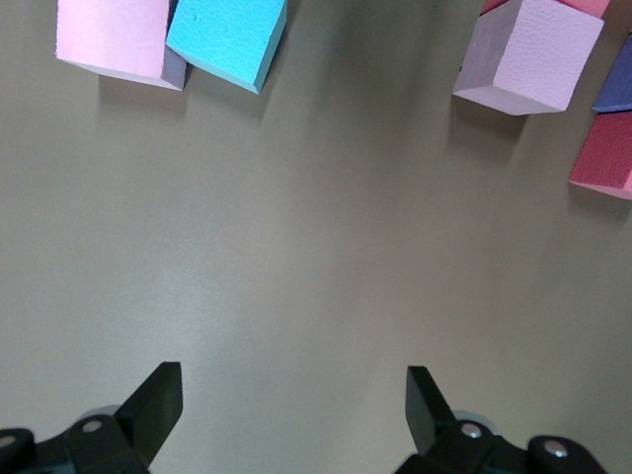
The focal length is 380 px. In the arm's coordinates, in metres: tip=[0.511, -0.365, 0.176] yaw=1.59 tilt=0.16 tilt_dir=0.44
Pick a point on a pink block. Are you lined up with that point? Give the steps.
Pink block: pixel (115, 39)
Spot straight below the gripper: (293, 263)
Offset right in the image ≈ -0.105 m
Offset up in the image ≈ 0.167 m
Image right, in the arm's axes = (cos(yaw), sin(yaw)) = (cos(1.59), sin(1.59)) = (-0.019, 1.000)
Image up, in the arm's axes = (-sin(yaw), cos(yaw)) = (-1.000, -0.019)
Move = offset right * image right + offset up * image up = -0.105 * (-0.019, 1.000) + 0.167 * (-1.000, -0.019) = (-0.165, -0.108) m
New position = tip + move = (0.511, -0.365) + (-0.165, -0.108) = (0.346, -0.473) m
Distance to move = sqrt((-0.165)^2 + (-0.108)^2) = 0.197 m
Lined up (within 0.02 m)? 0.197 >= 0.02, so no
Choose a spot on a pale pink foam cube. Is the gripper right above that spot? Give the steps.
Pale pink foam cube: pixel (529, 48)
Spot straight below the gripper: (293, 263)
Offset right in the image ≈ 0.161 m
Offset up in the image ≈ 0.162 m
Image right, in the arm's axes = (cos(yaw), sin(yaw)) = (cos(1.59), sin(1.59)) = (-0.019, 1.000)
Image up, in the arm's axes = (-sin(yaw), cos(yaw)) = (-1.000, -0.019)
Move = offset right * image right + offset up * image up = 0.161 * (-0.019, 1.000) + 0.162 * (-1.000, -0.019) = (-0.165, 0.158) m
New position = tip + move = (0.511, -0.365) + (-0.165, 0.158) = (0.346, -0.207) m
Distance to move = sqrt((-0.165)^2 + 0.158^2) = 0.228 m
Lined up (within 0.02 m)? 0.228 >= 0.02, so no
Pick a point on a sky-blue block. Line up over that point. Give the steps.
Sky-blue block: pixel (229, 39)
Spot straight below the gripper: (293, 263)
Offset right in the image ≈ -0.036 m
Offset up in the image ≈ 0.167 m
Image right, in the arm's axes = (cos(yaw), sin(yaw)) = (cos(1.59), sin(1.59)) = (-0.019, 1.000)
Image up, in the arm's axes = (-sin(yaw), cos(yaw)) = (-1.000, -0.019)
Move = offset right * image right + offset up * image up = -0.036 * (-0.019, 1.000) + 0.167 * (-1.000, -0.019) = (-0.166, -0.039) m
New position = tip + move = (0.511, -0.365) + (-0.166, -0.039) = (0.345, -0.404) m
Distance to move = sqrt((-0.166)^2 + (-0.039)^2) = 0.171 m
Lined up before moving (within 0.02 m)? 0.171 >= 0.02, so no
